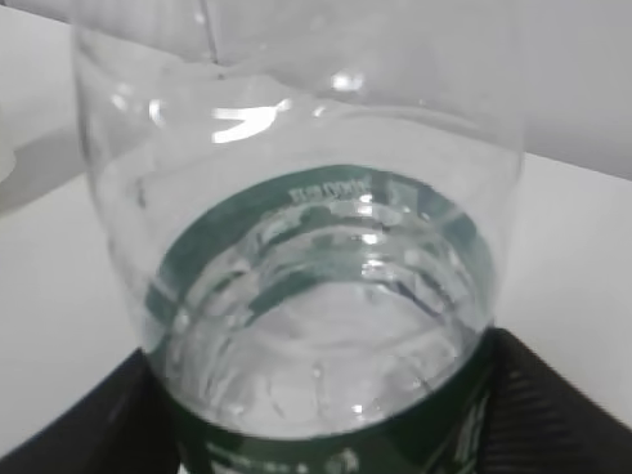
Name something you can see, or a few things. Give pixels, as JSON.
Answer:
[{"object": "bottle", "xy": [319, 202]}]

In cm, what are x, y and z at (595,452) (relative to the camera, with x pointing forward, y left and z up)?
(7.7, -3.4, -2.6)

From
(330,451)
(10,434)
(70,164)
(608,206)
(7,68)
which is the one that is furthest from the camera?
(7,68)

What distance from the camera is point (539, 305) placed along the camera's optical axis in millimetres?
287

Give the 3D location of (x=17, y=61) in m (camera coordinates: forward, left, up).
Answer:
(0.583, 0.270, 0.159)

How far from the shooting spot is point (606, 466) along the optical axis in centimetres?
7.3

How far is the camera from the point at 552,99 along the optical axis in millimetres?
384

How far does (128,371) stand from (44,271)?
26.7 centimetres

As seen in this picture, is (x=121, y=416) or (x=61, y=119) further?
(x=61, y=119)

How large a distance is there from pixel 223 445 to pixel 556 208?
297 millimetres

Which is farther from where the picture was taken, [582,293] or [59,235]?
[59,235]

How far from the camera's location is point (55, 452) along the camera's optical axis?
3.13 inches

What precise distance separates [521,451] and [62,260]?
30.4 cm

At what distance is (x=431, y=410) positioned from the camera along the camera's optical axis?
8.8 centimetres

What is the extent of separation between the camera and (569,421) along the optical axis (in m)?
0.084

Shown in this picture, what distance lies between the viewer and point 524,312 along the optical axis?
0.285 metres

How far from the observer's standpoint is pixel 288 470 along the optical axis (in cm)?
8.5

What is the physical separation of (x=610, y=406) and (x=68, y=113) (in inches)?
16.45
